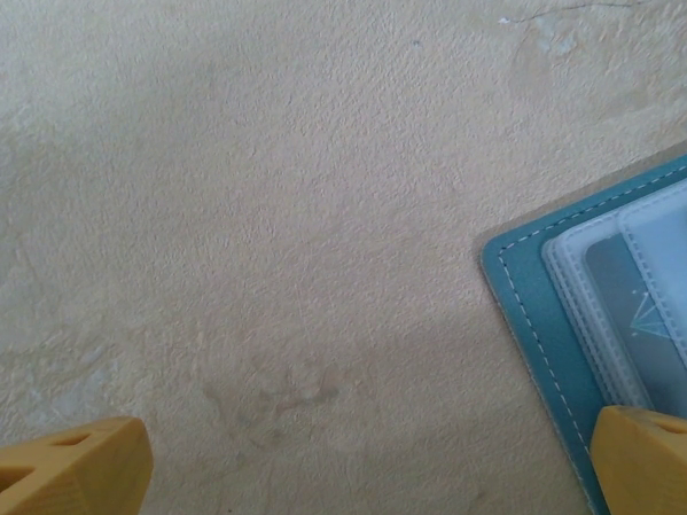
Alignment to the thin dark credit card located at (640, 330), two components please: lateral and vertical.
2.3 inches right, 0.8 inches up.
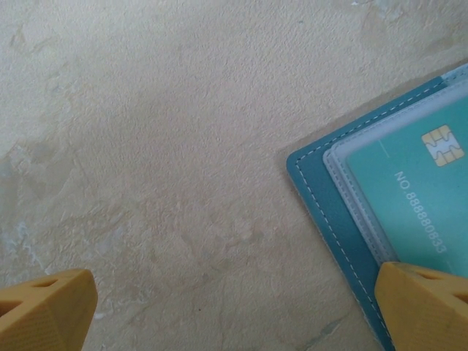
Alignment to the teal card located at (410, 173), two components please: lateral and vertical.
2.3 inches right, 1.2 inches up.
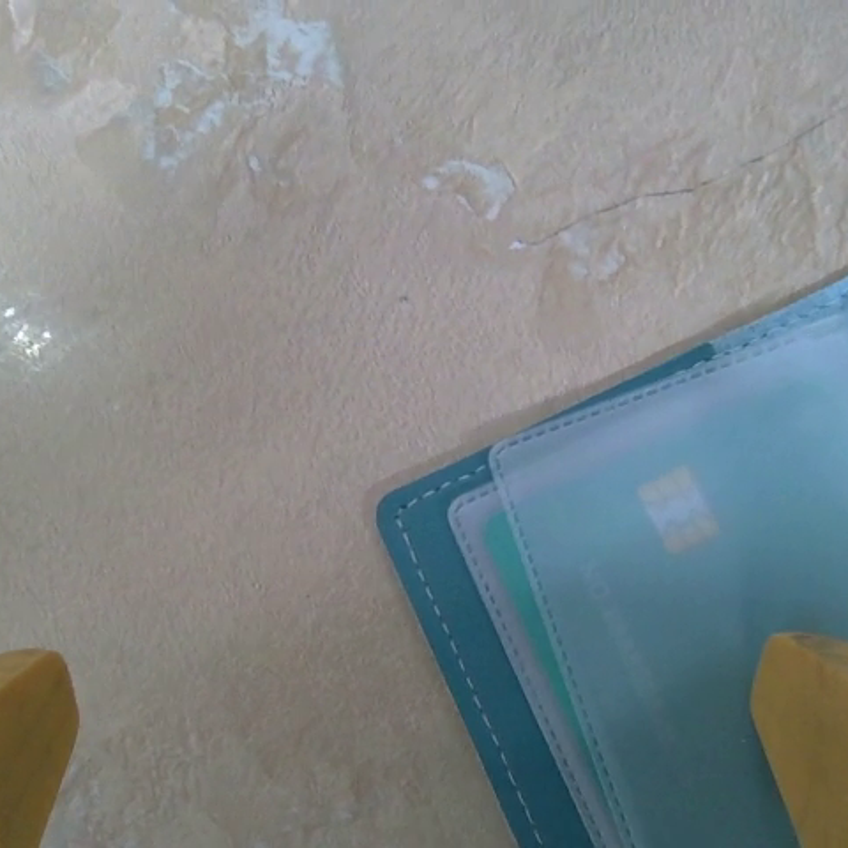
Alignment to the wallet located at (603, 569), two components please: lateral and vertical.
1.2 inches right, 0.3 inches up.
